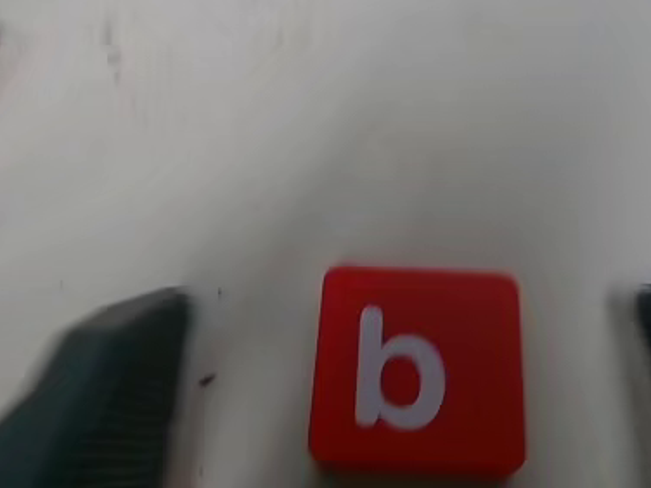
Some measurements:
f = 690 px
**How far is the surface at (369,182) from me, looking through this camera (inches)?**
~4.8 inches.

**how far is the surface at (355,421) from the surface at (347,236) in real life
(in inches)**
~1.4 inches.

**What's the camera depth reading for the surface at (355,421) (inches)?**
~3.5 inches.

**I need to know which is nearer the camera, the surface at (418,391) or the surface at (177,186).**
The surface at (418,391).

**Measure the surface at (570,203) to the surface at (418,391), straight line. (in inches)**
~1.9 inches.

